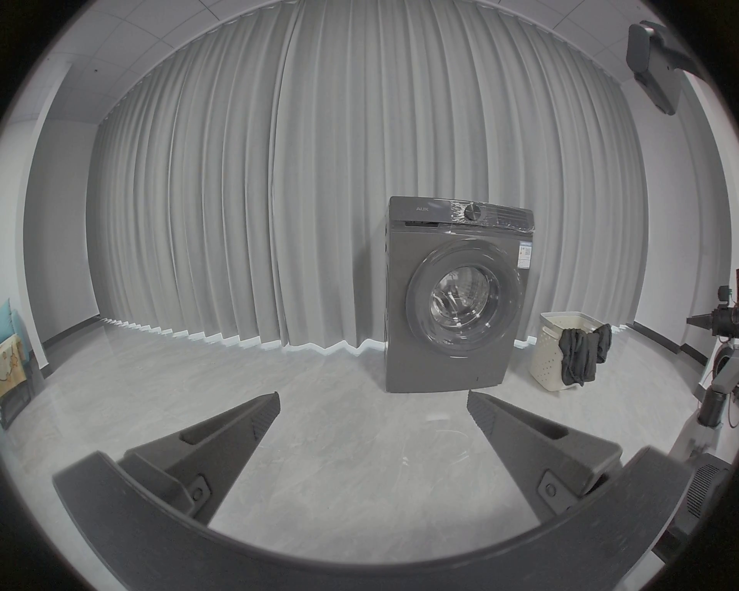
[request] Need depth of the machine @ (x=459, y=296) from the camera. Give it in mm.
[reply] Somewhere near 839 mm.
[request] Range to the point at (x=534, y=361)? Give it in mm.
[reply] I'd estimate 892 mm.
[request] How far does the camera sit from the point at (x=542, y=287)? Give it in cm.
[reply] It's roughly 116.0 cm from the lens.
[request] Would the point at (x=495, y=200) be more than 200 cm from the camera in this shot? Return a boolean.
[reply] False
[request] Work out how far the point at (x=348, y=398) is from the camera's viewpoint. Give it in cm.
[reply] Maybe 87.3 cm.
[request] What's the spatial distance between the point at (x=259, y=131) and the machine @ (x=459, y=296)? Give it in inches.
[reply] roughly 58.5 in
